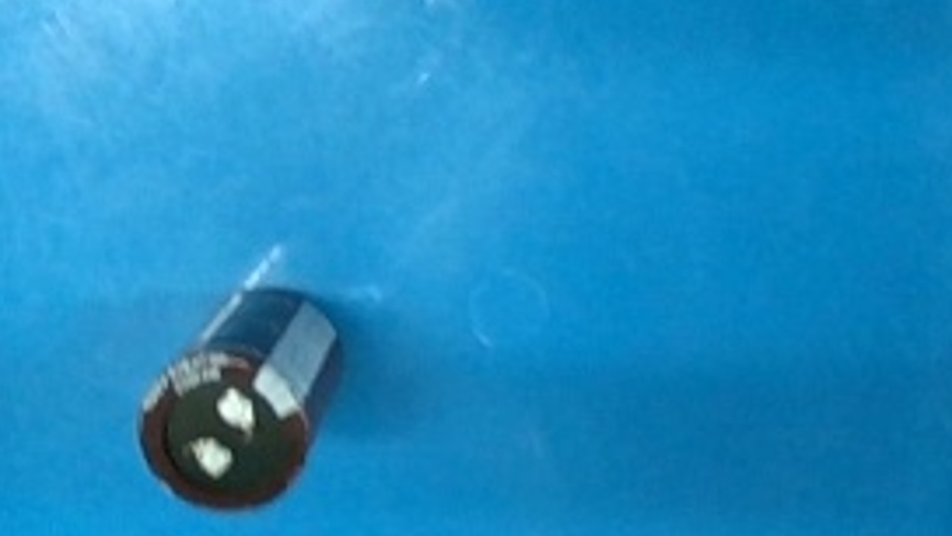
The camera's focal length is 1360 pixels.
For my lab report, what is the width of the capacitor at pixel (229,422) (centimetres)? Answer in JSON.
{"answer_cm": 2.7}
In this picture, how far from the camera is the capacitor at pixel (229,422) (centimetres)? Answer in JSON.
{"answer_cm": 23.8}
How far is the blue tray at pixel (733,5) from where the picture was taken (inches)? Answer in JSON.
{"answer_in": 10.3}
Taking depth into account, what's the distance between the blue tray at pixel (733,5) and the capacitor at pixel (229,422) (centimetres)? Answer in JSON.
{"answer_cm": 12.4}
